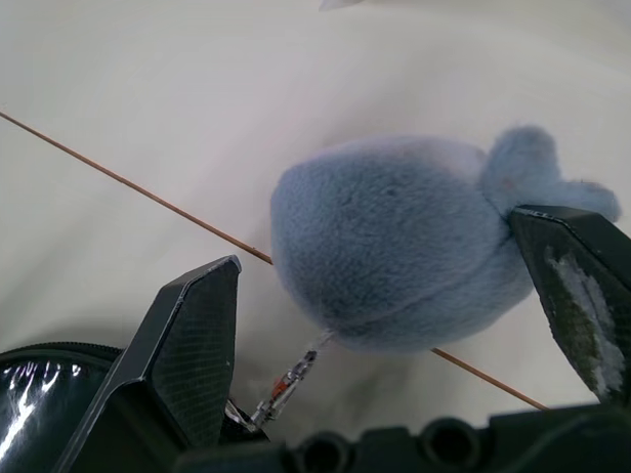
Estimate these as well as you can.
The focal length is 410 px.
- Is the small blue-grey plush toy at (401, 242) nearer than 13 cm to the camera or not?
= yes
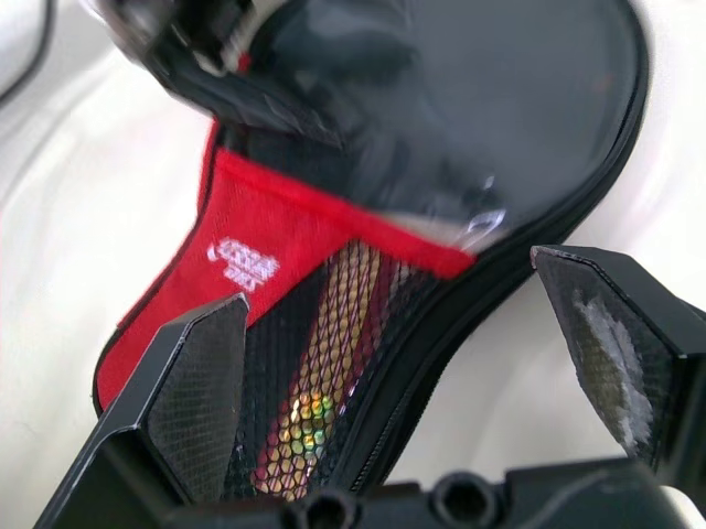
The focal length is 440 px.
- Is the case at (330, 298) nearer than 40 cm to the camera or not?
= yes
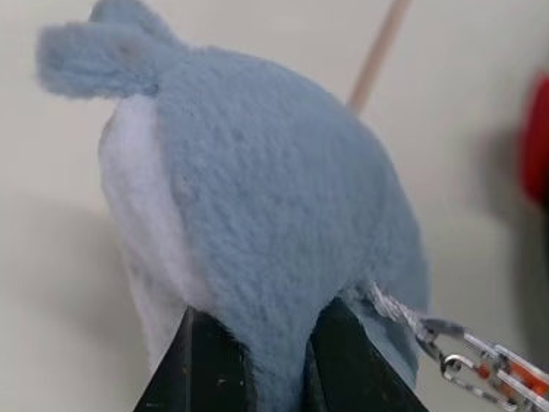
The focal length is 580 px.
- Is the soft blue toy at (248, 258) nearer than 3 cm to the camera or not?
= no
